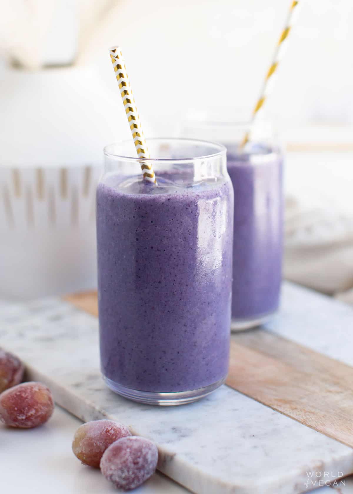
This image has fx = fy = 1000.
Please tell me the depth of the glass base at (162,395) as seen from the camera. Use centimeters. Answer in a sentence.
Along the camera's viewing axis, the glass base at (162,395) is 52.7 centimetres out.
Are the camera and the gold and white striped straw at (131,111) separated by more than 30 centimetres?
yes
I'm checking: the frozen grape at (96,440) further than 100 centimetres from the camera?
no
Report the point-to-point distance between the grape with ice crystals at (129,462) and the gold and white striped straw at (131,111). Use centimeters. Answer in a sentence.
The vector from the grape with ice crystals at (129,462) to the gold and white striped straw at (131,111) has a length of 17.0 centimetres.
